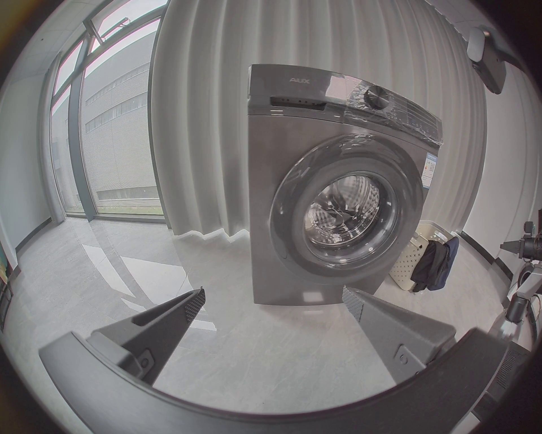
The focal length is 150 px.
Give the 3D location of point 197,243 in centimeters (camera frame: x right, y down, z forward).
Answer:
(-53.6, 19.3, 100.0)

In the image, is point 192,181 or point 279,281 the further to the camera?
point 192,181

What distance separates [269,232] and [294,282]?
0.25 meters

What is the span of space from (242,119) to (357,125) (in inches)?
26.30

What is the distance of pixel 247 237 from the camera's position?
1099mm

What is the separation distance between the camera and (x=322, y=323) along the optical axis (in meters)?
0.54

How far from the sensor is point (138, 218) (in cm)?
119.6

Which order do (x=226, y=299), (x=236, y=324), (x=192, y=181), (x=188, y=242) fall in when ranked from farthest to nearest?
1. (x=188, y=242)
2. (x=192, y=181)
3. (x=226, y=299)
4. (x=236, y=324)

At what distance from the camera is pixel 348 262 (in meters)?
0.46

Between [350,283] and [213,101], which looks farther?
[213,101]

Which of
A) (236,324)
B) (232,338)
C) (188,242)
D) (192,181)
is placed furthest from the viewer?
(188,242)

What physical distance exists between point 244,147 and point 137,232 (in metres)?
1.21

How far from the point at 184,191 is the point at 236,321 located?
33.61 inches

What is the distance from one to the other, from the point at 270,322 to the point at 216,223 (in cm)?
75.9

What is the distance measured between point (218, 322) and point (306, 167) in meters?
0.67

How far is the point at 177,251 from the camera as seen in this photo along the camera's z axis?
908 mm

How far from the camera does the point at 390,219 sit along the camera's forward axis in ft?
1.28

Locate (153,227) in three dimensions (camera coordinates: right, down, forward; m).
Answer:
(-1.081, 0.098, 1.137)

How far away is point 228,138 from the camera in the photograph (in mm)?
760

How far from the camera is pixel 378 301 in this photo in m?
0.06

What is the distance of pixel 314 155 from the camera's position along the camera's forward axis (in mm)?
290

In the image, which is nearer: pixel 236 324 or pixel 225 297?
pixel 236 324

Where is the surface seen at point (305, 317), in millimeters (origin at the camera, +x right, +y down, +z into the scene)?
(157, 448, 572)
